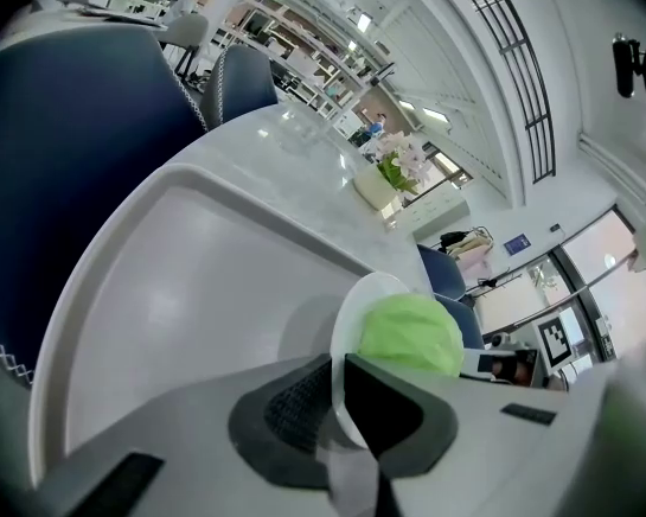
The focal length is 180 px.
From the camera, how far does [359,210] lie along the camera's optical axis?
0.410 metres

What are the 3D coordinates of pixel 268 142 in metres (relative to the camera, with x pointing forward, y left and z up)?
(0.284, 0.097, 0.203)

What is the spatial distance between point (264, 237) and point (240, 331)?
0.091 meters

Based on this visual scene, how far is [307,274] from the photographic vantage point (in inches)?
7.38

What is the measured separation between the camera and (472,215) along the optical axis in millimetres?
3280

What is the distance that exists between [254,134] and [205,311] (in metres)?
0.295

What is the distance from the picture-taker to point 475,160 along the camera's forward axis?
3510mm

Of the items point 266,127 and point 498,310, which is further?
point 498,310

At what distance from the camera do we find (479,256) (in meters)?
2.537

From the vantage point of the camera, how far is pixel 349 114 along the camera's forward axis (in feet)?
13.863

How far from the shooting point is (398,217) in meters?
0.693

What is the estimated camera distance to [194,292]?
105 millimetres

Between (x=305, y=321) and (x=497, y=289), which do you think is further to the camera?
(x=497, y=289)

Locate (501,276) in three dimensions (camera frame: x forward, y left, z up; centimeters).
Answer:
(232.4, -316.0, -27.9)

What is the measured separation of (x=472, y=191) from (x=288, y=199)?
16.967 ft

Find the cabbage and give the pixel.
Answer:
[411,334]

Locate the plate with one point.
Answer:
(345,325)

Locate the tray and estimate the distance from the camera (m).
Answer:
[172,289], 0.096 m

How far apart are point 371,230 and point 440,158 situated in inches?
253.32

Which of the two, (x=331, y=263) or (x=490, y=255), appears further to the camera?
(x=490, y=255)
